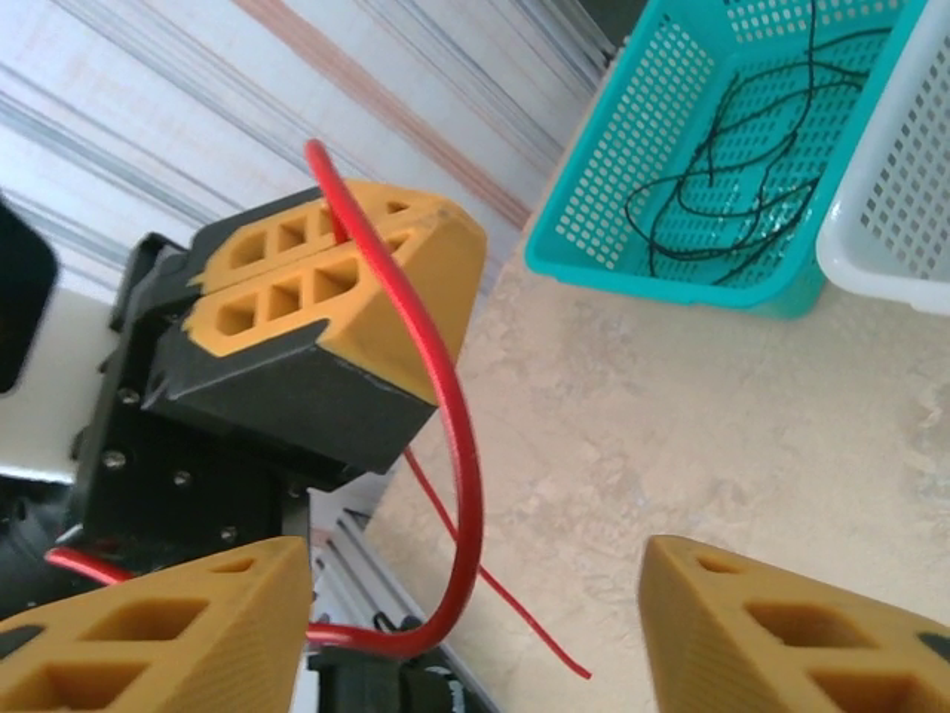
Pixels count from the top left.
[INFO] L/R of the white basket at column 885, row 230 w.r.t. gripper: right
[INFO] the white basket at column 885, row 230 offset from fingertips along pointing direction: 29cm
